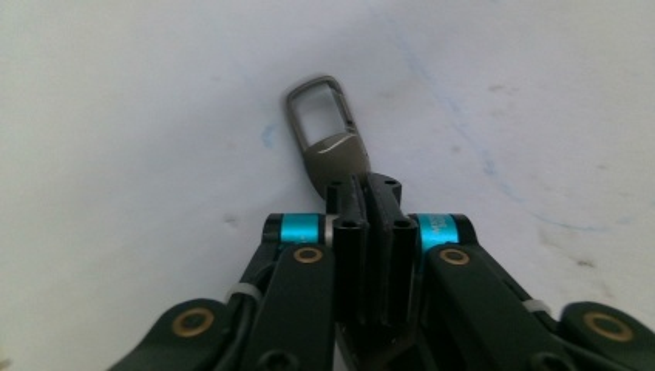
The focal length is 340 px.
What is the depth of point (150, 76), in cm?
12.5
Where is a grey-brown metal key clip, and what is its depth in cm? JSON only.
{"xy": [335, 158], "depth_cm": 9.4}
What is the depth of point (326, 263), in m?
0.069
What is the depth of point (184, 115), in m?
0.122
